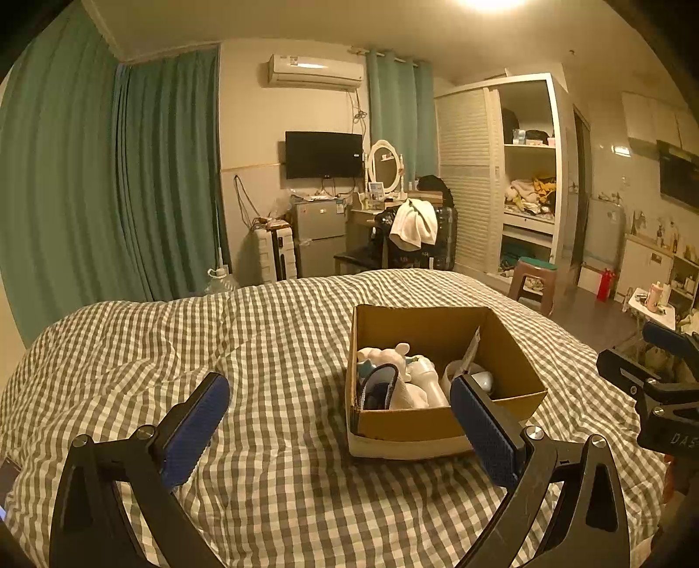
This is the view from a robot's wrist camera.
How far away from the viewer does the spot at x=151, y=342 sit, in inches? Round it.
Maybe 16 in.

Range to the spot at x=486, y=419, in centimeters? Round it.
About 8 cm from the camera.

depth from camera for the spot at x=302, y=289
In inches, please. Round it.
Close to 24 in.

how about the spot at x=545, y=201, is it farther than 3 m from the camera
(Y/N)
N

